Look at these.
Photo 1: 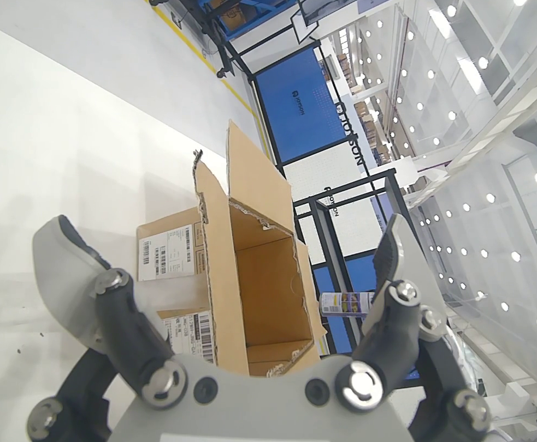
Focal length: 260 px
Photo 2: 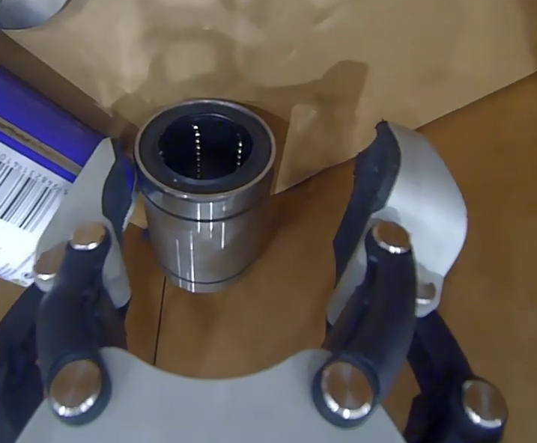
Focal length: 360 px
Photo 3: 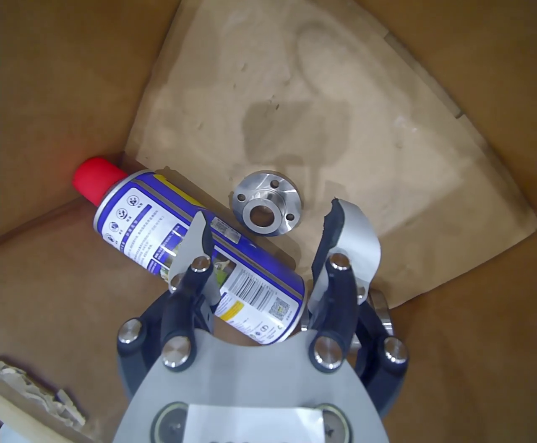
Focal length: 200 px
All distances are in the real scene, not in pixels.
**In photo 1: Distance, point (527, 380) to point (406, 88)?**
The estimated distance from point (406, 88) to point (527, 380) is 7.15 m.

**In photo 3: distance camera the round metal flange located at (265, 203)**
The distance between the lens and the round metal flange located at (265, 203) is 0.15 m.

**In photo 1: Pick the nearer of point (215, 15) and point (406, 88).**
Between point (215, 15) and point (406, 88), the lens is nearest to point (215, 15).

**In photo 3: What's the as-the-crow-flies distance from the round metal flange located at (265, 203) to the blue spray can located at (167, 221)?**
Going straight from the round metal flange located at (265, 203) to the blue spray can located at (167, 221) covers 0.07 m.

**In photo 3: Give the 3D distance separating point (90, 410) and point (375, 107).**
A string stretched from point (90, 410) to point (375, 107) would measure 0.23 m.

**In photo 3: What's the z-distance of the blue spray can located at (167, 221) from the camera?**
The blue spray can located at (167, 221) appears at a camera distance of 0.13 m.

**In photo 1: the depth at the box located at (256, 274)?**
The box located at (256, 274) lies at roughly 0.59 m from the camera.

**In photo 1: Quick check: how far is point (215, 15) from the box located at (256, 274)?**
As the crow flies, point (215, 15) to the box located at (256, 274) is 2.94 m.

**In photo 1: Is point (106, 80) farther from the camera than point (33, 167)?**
Yes

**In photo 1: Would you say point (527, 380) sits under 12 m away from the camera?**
Yes

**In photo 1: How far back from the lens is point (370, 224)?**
The z-distance from the camera to point (370, 224) is 3.15 m.

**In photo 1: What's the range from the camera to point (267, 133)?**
Seen from the camera, point (267, 133) lies at a depth of 3.65 m.

